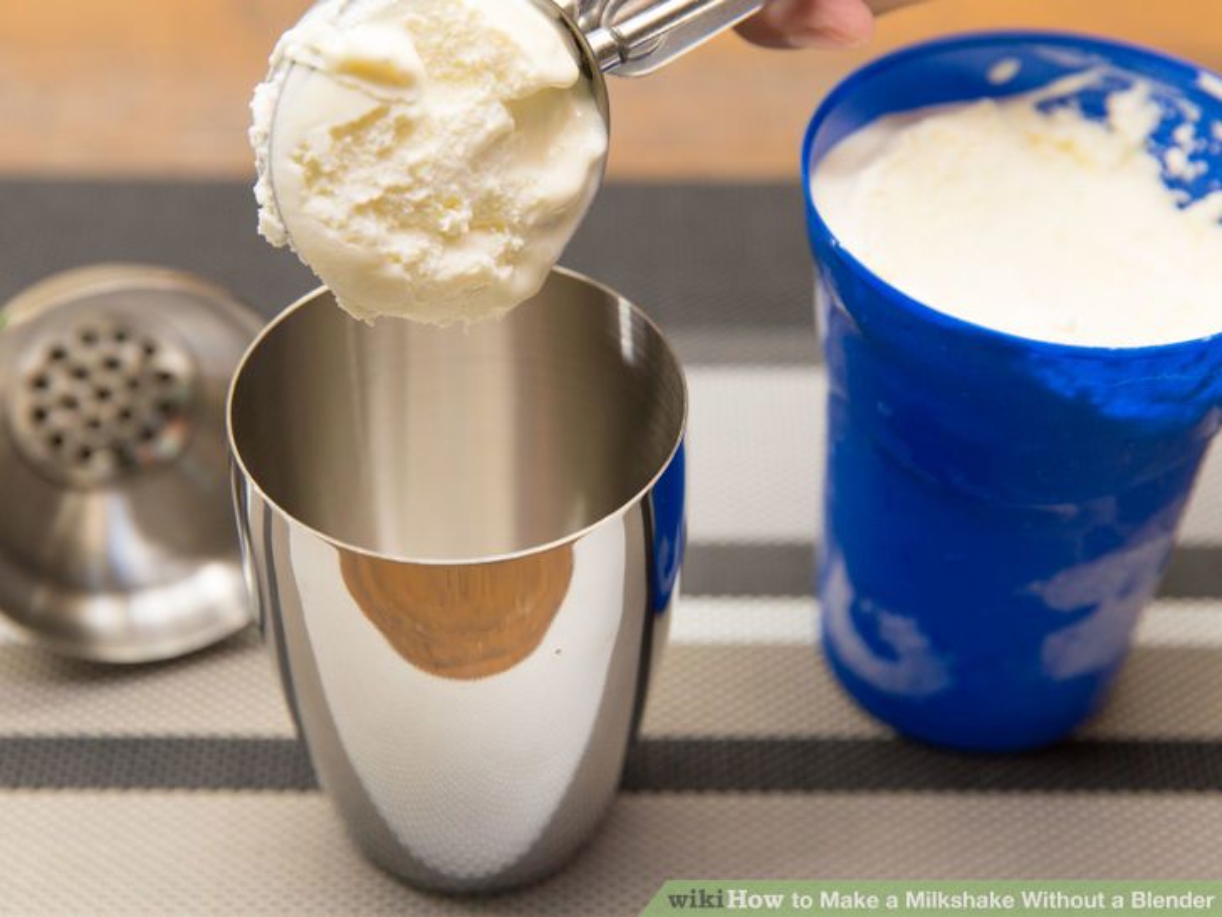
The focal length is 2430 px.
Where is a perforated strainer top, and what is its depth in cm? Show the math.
Position in the image: (103, 400)
Endpoints: (12, 430), (195, 370)
Apparent size = √((195 - 12)² + (430 - 370)²) = 193 px
True size ≈ 4.3 cm
Depth = focal length · true size / apparent size = 2430 · 4.3 / 193 = 54.1 cm
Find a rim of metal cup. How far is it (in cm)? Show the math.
Position in the image: (464, 560)
Endpoints: (229, 449), (685, 429)
Apparent size = √((685 - 229)² + (449 - 429)²) = 456 px
True size ≈ 8.6 cm
Depth = focal length · true size / apparent size = 2430 · 8.6 / 456 = 45.8 cm
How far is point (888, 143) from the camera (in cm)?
50.2
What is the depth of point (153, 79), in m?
0.704
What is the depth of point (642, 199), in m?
0.661
